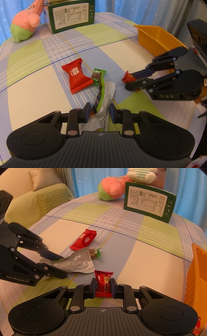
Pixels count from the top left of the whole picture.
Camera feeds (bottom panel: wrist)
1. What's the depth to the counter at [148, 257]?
20.9 cm or so.
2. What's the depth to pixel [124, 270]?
19.0 cm or so.
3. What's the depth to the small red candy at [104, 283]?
14.2 cm or so.
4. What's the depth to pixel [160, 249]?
22.4 cm or so.
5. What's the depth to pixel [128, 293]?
8.0 cm or so.
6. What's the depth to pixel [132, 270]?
18.9 cm or so.
